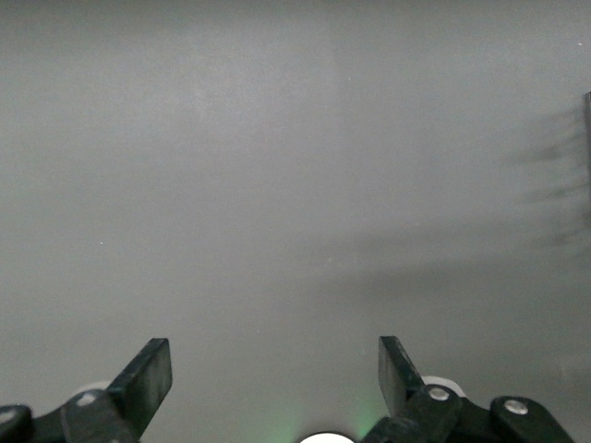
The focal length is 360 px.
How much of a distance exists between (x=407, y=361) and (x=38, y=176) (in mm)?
673

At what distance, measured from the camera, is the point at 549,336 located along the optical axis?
24.89 inches

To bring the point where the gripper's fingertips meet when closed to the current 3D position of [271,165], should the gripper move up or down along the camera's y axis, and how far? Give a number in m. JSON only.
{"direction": "up", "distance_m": 0.159}

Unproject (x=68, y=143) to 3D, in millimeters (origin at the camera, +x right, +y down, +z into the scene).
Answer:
(-373, -133, 577)

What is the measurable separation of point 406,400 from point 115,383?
9.4cm

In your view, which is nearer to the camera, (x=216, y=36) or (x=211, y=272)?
(x=216, y=36)

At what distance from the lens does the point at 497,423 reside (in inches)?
3.71

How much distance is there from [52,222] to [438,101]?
667mm

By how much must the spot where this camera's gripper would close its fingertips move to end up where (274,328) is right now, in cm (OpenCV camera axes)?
(-3.2, 12.1, 47.5)

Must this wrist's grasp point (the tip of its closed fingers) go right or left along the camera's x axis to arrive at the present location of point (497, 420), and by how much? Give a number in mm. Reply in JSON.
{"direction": "right", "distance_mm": 63}

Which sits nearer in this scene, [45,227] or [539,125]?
[539,125]

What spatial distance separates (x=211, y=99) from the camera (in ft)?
1.833

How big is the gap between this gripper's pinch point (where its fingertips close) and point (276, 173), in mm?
443

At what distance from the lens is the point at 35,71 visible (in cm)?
55.5

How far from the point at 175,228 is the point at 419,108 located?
441 millimetres

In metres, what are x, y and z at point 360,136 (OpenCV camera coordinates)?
(0.099, -0.142, 0.567)

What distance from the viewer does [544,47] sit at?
53.5 centimetres

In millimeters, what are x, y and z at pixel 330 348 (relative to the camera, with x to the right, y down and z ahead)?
(57, 222, 645)

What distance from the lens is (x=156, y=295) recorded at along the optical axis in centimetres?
63.0

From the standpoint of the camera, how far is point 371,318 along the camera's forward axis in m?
0.632

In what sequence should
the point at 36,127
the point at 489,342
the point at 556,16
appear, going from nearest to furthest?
the point at 556,16 < the point at 36,127 < the point at 489,342

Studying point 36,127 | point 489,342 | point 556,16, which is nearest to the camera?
point 556,16

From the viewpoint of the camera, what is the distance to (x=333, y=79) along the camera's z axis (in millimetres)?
550

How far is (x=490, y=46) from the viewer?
0.536 metres

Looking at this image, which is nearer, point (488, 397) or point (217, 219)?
point (217, 219)

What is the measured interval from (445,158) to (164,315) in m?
0.549

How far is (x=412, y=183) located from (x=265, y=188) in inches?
9.41
